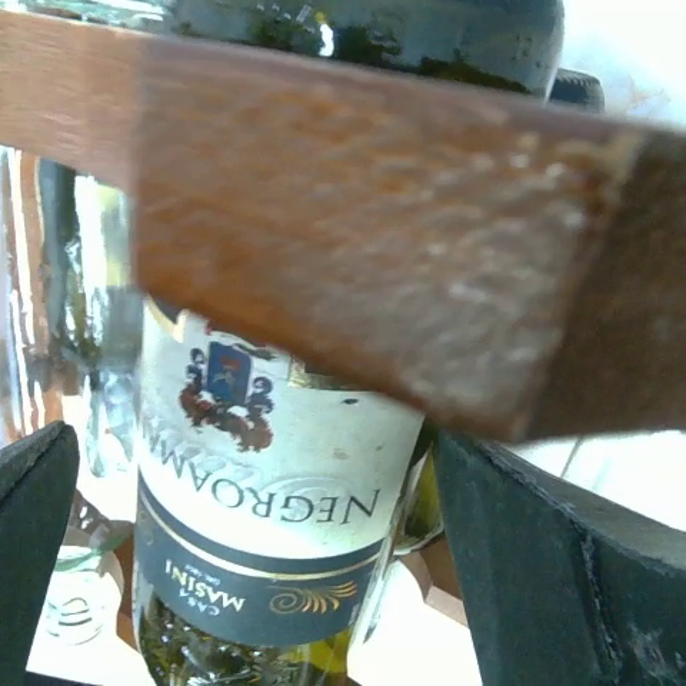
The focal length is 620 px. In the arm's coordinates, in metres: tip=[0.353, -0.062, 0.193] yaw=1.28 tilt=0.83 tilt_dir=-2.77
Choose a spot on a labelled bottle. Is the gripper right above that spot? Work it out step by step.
Labelled bottle: pixel (273, 449)
Where the gripper would land: (255, 432)
Gap right in the picture ≈ 0.018 m
Gap up in the picture ≈ 0.006 m (as if seen from straight overhead; perspective puts the point's pixel below the landing spot)
Picture right, in the arm's axes = (cos(yaw), sin(yaw)) = (cos(1.28), sin(1.28)) = (0.287, 0.958)
Picture up, in the arm's axes = (-sin(yaw), cos(yaw)) = (-0.958, 0.287)
Move = gap right × picture right + gap up × picture up = 0.018 × (0.287, 0.958) + 0.006 × (-0.958, 0.287) = (-0.001, 0.019) m
Target = tip + move = (0.353, -0.062) + (-0.001, 0.019) = (0.352, -0.043) m
Length of the move = √((-0.001)² + 0.019²) = 0.019 m
Lined up (within 0.02 m)? 0.019 < 0.02, so yes
